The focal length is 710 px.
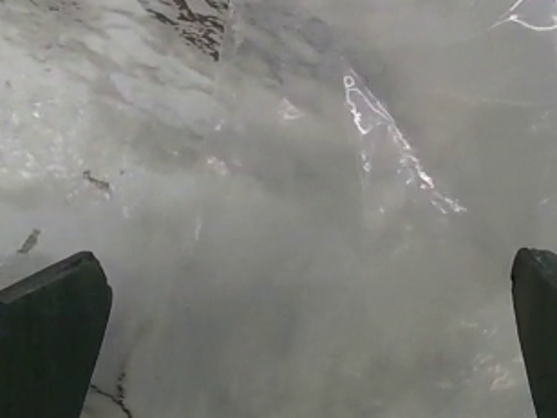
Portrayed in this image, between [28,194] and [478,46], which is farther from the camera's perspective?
[478,46]

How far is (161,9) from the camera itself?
0.562 ft

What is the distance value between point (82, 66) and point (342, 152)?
0.220 ft

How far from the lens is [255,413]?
17.8 centimetres

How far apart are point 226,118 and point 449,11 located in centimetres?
7.2

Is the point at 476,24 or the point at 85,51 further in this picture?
the point at 476,24

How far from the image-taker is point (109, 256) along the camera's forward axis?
0.168m

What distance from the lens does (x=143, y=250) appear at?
17.0cm

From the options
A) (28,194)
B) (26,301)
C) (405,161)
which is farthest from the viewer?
(405,161)

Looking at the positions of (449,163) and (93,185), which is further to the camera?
(449,163)

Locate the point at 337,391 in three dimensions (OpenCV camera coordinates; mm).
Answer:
(15, 47, 184)

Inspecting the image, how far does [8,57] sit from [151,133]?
3.5cm

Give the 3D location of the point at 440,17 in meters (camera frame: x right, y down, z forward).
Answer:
(0.046, -0.054, 0.194)

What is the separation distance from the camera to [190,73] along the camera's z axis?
17.3cm

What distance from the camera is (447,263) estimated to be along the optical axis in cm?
19.4

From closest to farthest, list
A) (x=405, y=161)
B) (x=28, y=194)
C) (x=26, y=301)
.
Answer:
(x=26, y=301)
(x=28, y=194)
(x=405, y=161)

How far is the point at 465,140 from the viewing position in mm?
196

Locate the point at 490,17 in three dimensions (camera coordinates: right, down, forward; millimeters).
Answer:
(62, -56, 199)

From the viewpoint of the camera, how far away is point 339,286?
0.184 m

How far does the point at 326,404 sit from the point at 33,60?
0.357 feet

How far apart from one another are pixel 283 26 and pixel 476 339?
0.101 m

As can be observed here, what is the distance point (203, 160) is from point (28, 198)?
40mm

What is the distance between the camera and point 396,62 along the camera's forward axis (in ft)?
0.623
